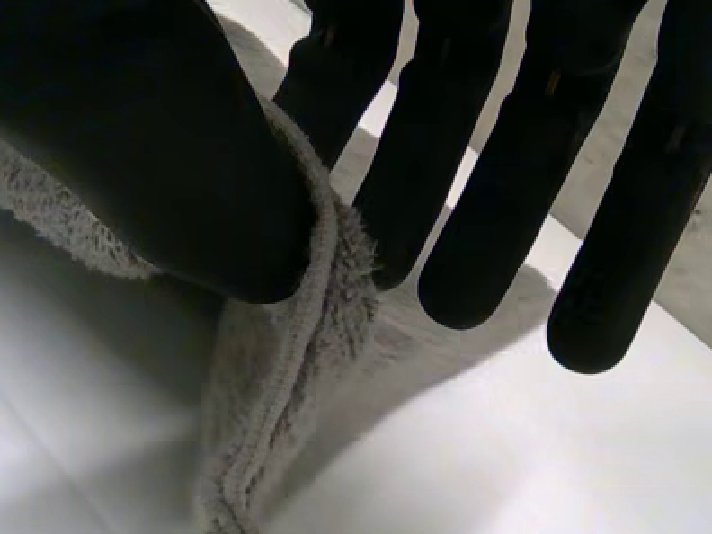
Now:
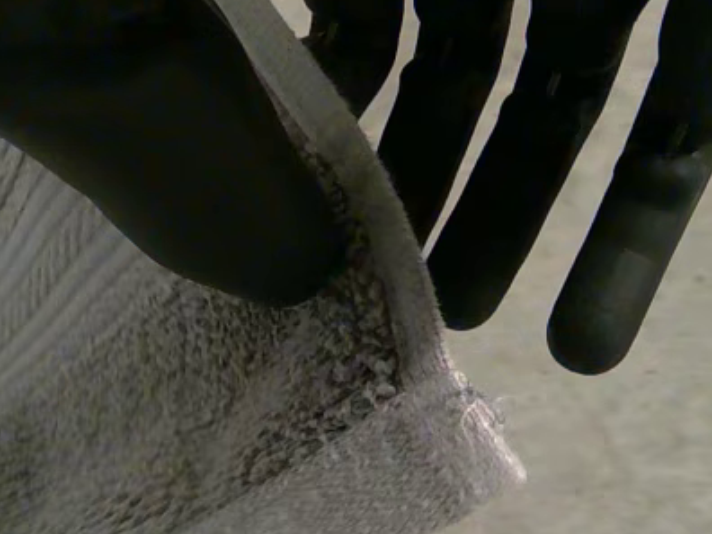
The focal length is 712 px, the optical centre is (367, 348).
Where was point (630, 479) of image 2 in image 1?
out of view
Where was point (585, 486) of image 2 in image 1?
out of view
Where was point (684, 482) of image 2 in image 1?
out of view
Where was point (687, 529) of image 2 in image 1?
out of view
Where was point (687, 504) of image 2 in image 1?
out of view
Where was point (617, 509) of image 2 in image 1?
out of view
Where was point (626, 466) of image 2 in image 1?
out of view
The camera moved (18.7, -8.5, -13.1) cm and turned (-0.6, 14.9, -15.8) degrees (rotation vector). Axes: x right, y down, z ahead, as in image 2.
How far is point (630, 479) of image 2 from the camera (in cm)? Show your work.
In image 1: out of view, so can't triangulate
Depth ≈ 64.6 cm
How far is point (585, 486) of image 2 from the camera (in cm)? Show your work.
In image 1: out of view, so can't triangulate
Depth ≈ 66.3 cm
